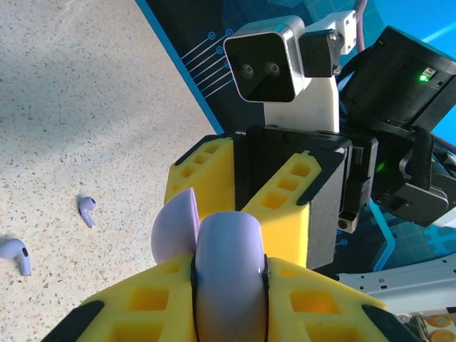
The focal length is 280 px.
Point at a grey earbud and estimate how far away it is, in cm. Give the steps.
Position in the image: (13, 249)
Edge pixels: (4, 244), (29, 263)
Apparent size = √((29 - 4)² + (263 - 244)²) = 31 px
Real size ≈ 2.5 cm
Distance = focal length × real size / apparent size = 280 × 2.5 / 31 = 22.6 cm
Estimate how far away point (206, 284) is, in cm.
7.0
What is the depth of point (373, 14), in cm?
54.5
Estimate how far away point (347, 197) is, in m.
0.16
